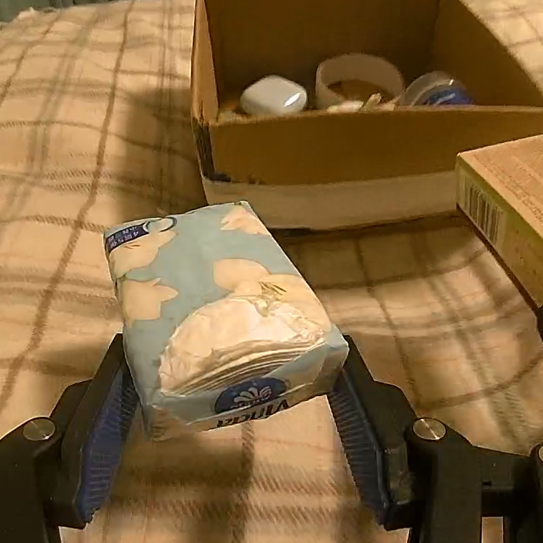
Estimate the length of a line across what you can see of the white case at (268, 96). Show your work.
True span ~ 5.4 cm
Opposite edges: (241, 96), (306, 96)
Apparent span = 306 - 241 = 65 px
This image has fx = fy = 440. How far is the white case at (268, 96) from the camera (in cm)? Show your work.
Distance from the camera = focal length * true span / apparent span = 440 * 5.4 / 65 = 36.6 cm
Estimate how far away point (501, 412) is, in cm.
17.7
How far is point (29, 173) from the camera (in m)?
0.268
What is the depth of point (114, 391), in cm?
9.0
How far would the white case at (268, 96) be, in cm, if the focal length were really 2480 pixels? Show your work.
Distance from the camera = focal length * true span / apparent span = 2480 * 5.4 / 65 = 206.0 cm
